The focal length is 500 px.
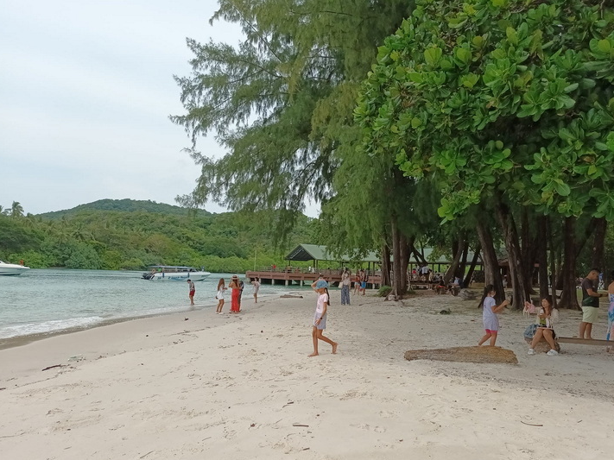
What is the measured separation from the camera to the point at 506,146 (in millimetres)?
5596

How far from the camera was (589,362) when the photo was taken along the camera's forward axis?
689 cm

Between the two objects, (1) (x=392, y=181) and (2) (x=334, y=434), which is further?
(1) (x=392, y=181)

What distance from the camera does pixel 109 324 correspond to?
51.2 ft

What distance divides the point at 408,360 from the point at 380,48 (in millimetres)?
4257

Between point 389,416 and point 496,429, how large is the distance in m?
0.87

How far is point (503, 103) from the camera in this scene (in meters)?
4.90

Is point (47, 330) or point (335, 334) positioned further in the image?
point (47, 330)

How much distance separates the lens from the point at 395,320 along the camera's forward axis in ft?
40.8

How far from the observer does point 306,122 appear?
55.0 feet

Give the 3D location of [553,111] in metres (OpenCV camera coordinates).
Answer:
(2.56, -1.23, 5.09)

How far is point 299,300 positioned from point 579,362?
1653cm

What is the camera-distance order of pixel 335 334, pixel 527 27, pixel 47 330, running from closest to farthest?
1. pixel 527 27
2. pixel 335 334
3. pixel 47 330

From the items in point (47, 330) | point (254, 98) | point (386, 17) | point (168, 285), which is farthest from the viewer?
point (168, 285)

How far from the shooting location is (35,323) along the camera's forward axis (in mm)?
16627

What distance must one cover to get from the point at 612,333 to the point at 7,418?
28.0ft

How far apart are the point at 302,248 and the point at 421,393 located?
43637mm

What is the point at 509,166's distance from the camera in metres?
5.24

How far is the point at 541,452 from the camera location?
348 cm

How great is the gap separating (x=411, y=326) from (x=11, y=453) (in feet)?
27.9

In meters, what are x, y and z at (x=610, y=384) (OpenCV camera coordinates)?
(3.57, 1.81, 5.72)

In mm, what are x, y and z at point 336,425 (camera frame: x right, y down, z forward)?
(240, 1595, 4026)

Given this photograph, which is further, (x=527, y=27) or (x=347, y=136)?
(x=347, y=136)
